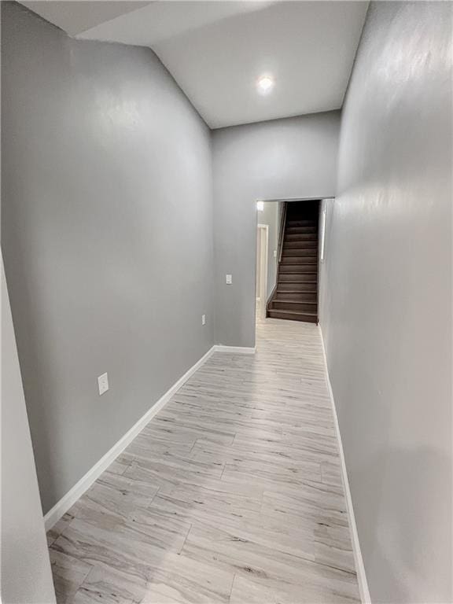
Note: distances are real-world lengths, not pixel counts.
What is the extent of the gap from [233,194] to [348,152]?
5.03ft

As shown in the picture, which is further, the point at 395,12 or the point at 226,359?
the point at 226,359

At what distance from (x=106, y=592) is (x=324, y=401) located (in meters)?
1.92

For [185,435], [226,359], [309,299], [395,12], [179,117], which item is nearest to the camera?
[395,12]

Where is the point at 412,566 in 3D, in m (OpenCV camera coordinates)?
(0.46, 0.66, 0.62)

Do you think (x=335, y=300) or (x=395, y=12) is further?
(x=335, y=300)

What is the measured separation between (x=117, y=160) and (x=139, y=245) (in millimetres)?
561

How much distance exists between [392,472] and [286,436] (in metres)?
1.18

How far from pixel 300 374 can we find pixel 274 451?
4.08ft

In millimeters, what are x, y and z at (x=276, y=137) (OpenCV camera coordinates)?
(584, -1928, 2895)

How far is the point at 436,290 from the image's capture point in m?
0.57

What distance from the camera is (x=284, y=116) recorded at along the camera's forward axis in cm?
278

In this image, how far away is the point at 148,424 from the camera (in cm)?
200

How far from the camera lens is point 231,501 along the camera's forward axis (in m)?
1.36

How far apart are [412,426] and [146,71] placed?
102 inches

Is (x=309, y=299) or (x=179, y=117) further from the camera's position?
(x=309, y=299)

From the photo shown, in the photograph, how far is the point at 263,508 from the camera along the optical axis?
132cm

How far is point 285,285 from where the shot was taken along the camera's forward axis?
611 centimetres

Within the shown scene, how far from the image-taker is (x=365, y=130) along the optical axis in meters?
1.35

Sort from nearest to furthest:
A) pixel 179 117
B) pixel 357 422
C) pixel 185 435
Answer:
pixel 357 422 < pixel 185 435 < pixel 179 117

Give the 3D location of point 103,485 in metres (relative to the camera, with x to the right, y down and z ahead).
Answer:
(-0.73, 1.09, 1.47)

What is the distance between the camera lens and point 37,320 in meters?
1.16
